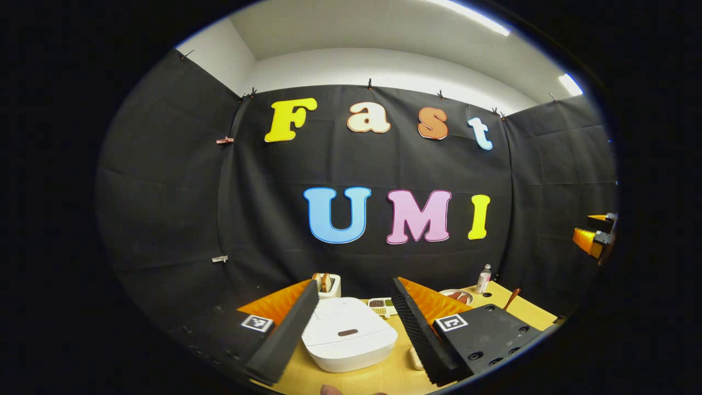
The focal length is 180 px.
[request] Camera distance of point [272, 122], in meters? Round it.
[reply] 0.85 meters
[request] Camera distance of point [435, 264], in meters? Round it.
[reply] 0.79 meters
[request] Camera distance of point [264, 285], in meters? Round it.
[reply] 0.84 meters
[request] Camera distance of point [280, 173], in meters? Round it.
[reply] 0.85 meters
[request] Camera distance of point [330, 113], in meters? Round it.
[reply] 0.86 meters
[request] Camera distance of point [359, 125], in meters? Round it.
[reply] 0.86 meters
